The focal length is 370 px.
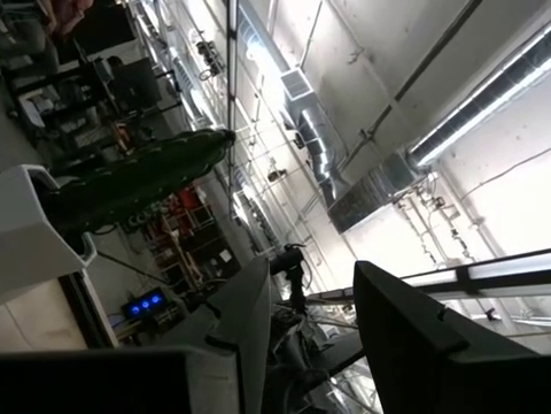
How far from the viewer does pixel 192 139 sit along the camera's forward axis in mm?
492

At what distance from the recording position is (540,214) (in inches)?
102.58

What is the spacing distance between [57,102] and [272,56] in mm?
2582

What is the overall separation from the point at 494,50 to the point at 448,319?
2.93 metres

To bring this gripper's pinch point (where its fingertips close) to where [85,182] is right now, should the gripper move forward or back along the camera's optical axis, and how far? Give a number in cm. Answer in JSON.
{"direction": "forward", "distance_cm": 36.1}

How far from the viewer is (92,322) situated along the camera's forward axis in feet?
3.45

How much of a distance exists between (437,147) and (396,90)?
83.8cm

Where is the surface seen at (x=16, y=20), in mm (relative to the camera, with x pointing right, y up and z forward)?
(-2968, 2140, 4304)

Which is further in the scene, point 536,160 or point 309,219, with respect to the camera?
point 309,219

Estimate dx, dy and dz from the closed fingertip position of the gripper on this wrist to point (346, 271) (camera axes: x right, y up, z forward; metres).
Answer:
(0.995, -0.905, 5.164)

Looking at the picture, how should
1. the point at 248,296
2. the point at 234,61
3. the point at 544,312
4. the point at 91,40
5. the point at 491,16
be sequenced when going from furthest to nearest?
the point at 234,61
the point at 91,40
the point at 544,312
the point at 491,16
the point at 248,296

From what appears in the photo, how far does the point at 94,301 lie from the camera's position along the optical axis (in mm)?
1157

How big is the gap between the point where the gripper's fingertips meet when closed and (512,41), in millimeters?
2836

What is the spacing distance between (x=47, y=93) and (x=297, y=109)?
9.585ft

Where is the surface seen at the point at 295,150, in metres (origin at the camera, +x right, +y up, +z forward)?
(0.290, 0.813, 5.344)

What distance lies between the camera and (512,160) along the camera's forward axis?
2.64m

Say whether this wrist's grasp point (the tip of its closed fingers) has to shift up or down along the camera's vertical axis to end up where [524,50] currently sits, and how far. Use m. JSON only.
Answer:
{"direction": "up", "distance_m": 0.839}

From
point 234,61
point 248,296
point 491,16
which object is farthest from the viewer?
point 234,61

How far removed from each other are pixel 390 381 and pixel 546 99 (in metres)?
2.87

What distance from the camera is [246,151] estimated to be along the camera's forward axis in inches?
231.13

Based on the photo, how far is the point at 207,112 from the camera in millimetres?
5772

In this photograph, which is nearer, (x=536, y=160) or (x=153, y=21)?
(x=536, y=160)

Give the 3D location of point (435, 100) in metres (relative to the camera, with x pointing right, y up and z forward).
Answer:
(1.314, 0.870, 3.016)

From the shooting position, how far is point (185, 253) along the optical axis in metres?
5.05

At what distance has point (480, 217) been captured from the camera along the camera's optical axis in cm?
310.3

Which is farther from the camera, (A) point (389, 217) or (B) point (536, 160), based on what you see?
(A) point (389, 217)

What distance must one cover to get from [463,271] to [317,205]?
298.0 centimetres
